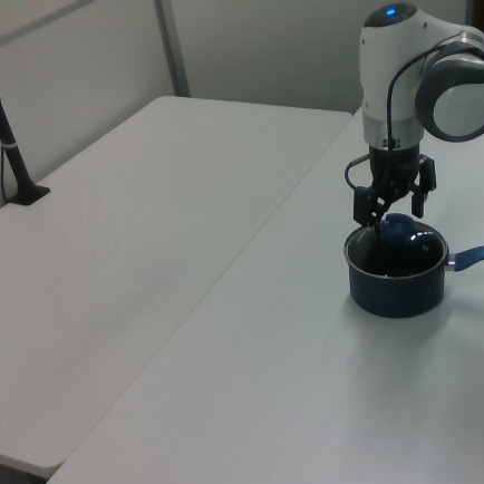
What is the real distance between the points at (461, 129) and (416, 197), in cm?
27.3
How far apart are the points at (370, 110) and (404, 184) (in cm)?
15.0
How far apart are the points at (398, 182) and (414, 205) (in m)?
0.089
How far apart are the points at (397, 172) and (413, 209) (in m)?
0.141
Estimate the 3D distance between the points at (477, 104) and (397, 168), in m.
0.201
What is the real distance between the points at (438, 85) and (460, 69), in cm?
3.0
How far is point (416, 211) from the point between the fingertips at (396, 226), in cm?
4.4
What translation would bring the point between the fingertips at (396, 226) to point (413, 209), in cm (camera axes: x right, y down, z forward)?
2.9, -3.0, 1.7
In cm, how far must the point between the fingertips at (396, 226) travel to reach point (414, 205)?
4.7
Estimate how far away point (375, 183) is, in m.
1.012
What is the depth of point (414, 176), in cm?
103.9
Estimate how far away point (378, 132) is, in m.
0.935
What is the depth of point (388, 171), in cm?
97.9
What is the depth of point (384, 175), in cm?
98.8
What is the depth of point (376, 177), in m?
1.000
